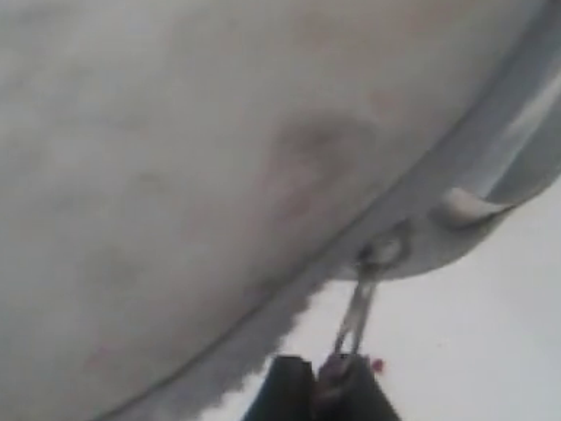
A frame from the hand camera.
the point at (x=407, y=294) depth estimate ... 25 centimetres
nearer the camera, the point at (x=365, y=331) or the point at (x=287, y=394) ... The point at (x=287, y=394)
camera depth of the point at (x=550, y=213) ... 25 centimetres
the point at (x=394, y=363) z distance from camera ... 26 centimetres
depth reading for the point at (x=523, y=312) ... 26 centimetres
true distance the point at (x=365, y=331) to the point at (x=523, y=312) ... 6 centimetres
the point at (x=362, y=366) / the point at (x=407, y=294) distance ... 14 centimetres
the point at (x=362, y=366) depth value ... 11 centimetres
